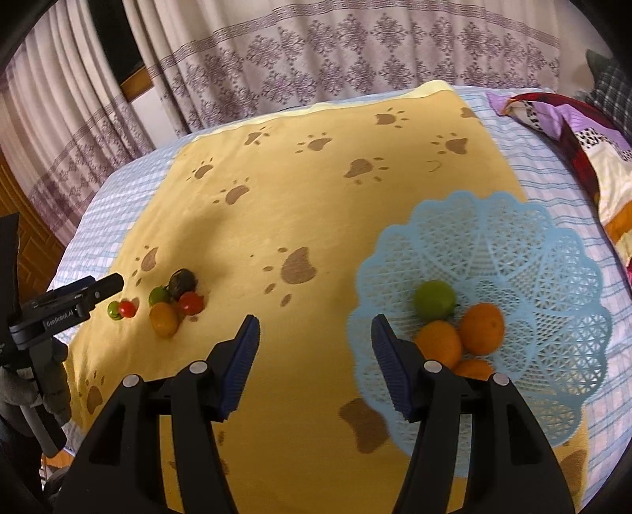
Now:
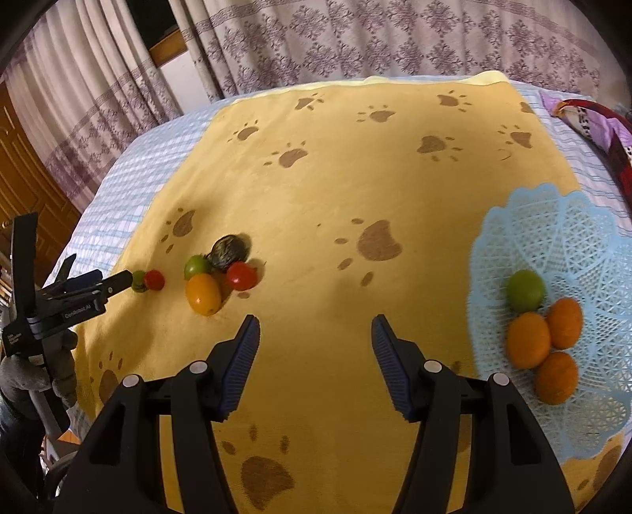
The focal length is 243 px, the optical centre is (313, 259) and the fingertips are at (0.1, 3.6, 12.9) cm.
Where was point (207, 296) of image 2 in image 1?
[166, 321]
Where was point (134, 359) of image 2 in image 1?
[113, 377]
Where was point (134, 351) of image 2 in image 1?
[113, 370]
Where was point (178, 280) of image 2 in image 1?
[145, 309]
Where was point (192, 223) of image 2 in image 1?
[156, 259]
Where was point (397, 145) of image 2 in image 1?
[328, 173]
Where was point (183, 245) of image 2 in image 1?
[148, 278]
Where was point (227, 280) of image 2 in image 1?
[180, 307]
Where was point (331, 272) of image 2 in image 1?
[258, 296]
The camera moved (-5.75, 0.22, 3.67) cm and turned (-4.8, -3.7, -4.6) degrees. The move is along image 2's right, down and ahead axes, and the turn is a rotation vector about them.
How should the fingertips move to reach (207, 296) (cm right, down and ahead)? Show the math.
Same point in image 1: (166, 321)
Lens distortion: too large to triangulate
Depth by eye ≈ 20.8 cm
Right of the camera ≈ -9.8 cm
Down from the camera ≈ 3.4 cm
Offset = (right, down, depth) - fingertips = (-9.8, 3.4, 20.8) - (0.1, 3.6, 12.9) = (-9.9, -0.2, 7.9) cm
Between the fingers? no
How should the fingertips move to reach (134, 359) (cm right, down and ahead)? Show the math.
Same point in image 1: (113, 377)
Lens distortion: too large to triangulate
Depth by eye ≈ 19.6 cm
Right of the camera ≈ -19.7 cm
Down from the camera ≈ 11.0 cm
Offset = (right, down, depth) - fingertips = (-19.7, 11.0, 19.6) - (0.1, 3.6, 12.9) = (-19.8, 7.4, 6.7) cm
Between the fingers? no
